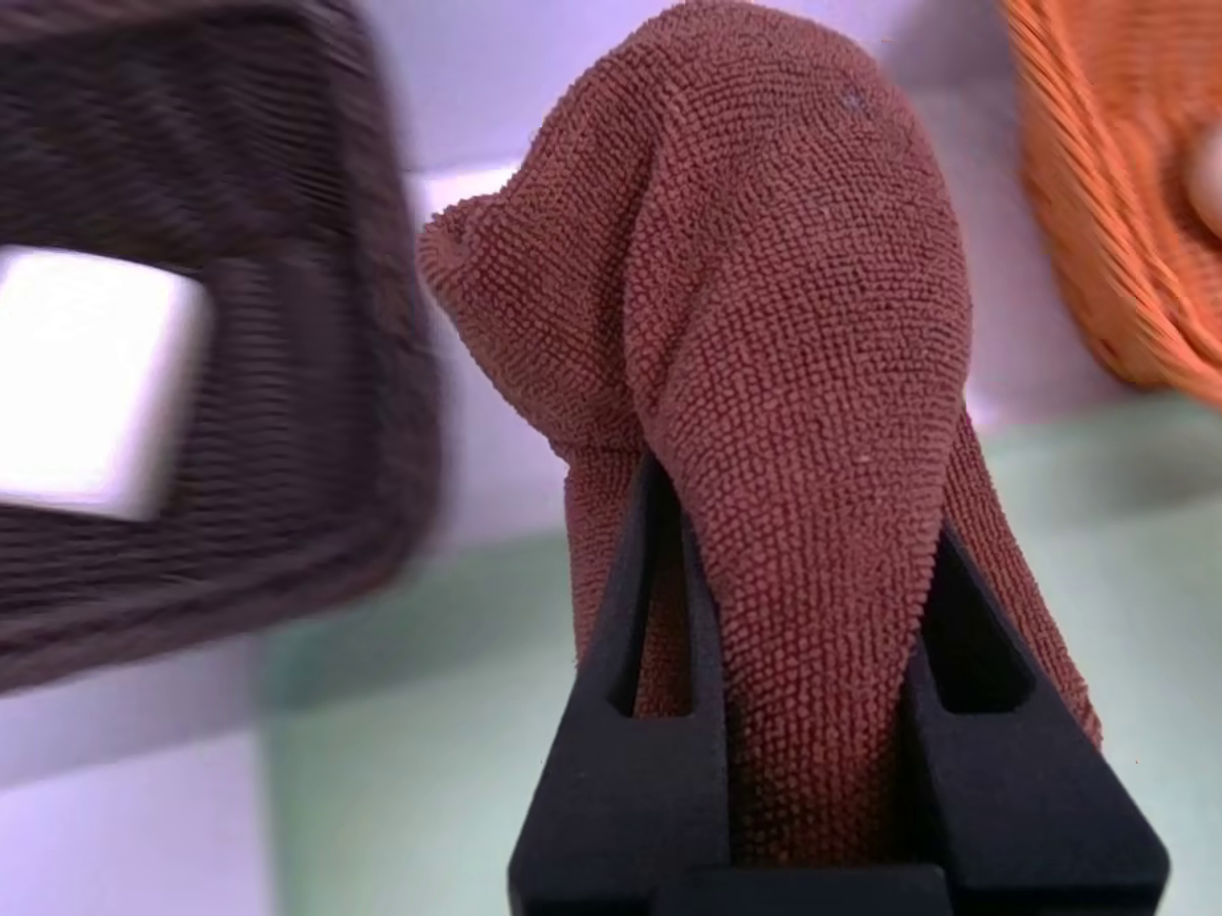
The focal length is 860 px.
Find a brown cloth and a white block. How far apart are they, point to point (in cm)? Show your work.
Brown cloth: pixel (766, 345), depth ≈ 8.8 cm
White block: pixel (62, 378), depth ≈ 28.0 cm
Gap across the image ≈ 22.1 cm
Depth gap = 28.0 - 8.8 = 19.2 cm
Distance = √(gap across the image² + depth gap²) = √(22.1² + 19.2²) = 29.3 cm
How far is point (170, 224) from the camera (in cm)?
31.4
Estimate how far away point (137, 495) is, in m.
0.283
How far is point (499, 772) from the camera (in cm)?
29.2
